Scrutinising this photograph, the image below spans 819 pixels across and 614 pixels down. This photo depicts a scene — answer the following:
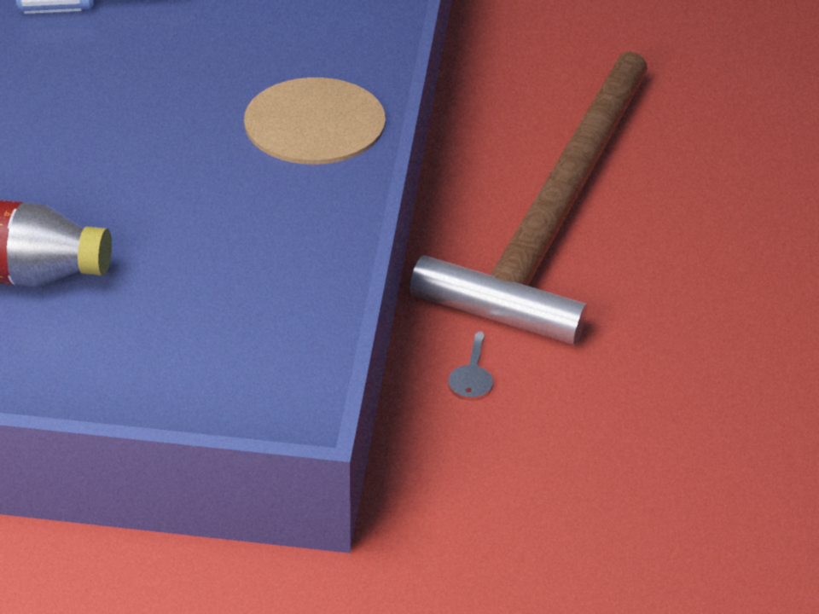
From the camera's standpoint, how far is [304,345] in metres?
0.91

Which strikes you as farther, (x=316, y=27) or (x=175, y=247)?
(x=316, y=27)

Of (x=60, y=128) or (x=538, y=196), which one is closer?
(x=538, y=196)

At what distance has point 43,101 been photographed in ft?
3.57

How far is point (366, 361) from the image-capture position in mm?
795

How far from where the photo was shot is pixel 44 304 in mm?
927

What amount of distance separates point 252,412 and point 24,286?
0.19 metres

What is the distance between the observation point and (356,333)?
3.002ft

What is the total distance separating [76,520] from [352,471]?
16.2cm

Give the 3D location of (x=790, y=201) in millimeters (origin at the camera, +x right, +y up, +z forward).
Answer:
(268, 74, 1028)

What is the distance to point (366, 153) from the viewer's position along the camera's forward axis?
1052 millimetres

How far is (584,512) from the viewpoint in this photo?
81.8 cm

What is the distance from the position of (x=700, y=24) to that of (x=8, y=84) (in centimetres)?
55.4

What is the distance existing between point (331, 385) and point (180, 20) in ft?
1.40

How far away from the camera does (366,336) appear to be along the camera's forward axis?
31.87 inches

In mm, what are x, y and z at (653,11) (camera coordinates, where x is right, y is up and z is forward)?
(202, 245, 1210)

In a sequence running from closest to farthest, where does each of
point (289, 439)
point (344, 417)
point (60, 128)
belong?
point (344, 417) → point (289, 439) → point (60, 128)
